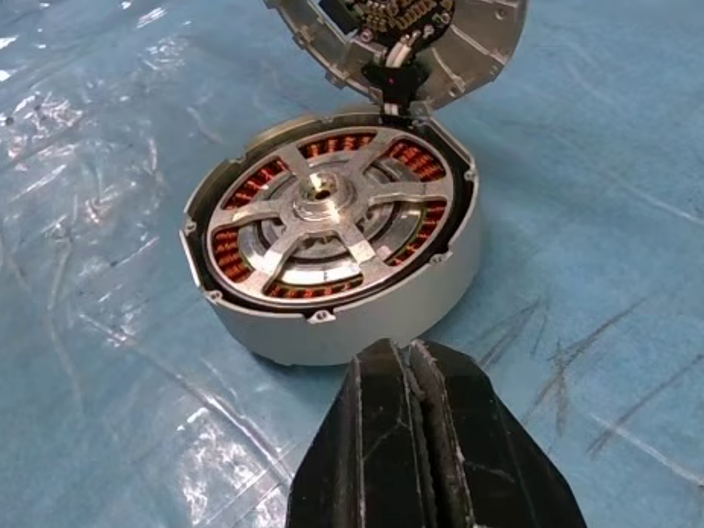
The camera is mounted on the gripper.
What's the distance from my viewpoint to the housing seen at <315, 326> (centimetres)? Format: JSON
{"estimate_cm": 16.1}
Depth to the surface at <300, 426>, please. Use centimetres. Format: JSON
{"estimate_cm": 17.5}
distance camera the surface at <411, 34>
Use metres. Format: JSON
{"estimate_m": 0.186}
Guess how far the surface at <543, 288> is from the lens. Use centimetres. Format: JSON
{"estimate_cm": 18.6}
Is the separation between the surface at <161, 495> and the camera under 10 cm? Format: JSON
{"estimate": false}
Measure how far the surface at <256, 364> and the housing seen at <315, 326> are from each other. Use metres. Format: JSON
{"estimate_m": 0.044}
